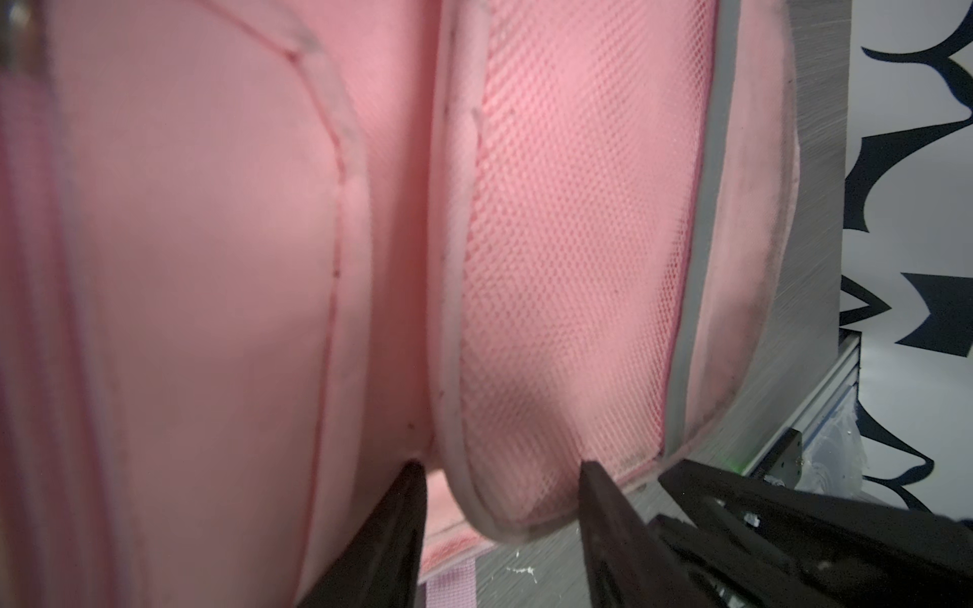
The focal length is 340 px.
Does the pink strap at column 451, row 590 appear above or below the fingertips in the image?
The pink strap at column 451, row 590 appears below the fingertips in the image.
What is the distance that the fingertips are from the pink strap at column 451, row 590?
13.8 centimeters from the fingertips.
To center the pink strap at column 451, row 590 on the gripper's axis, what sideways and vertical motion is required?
Go 2.3 centimeters to the left and 13.1 centimeters down.
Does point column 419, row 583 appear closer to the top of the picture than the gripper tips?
No.
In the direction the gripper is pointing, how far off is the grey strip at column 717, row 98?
The grey strip at column 717, row 98: 6.4 centimeters.
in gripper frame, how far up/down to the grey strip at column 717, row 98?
You'd move 9.1 centimeters up.
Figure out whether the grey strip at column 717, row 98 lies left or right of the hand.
Right!
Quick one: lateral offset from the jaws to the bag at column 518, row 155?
0.6 centimeters to the right.
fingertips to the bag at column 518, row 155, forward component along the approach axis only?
1.5 centimeters more.
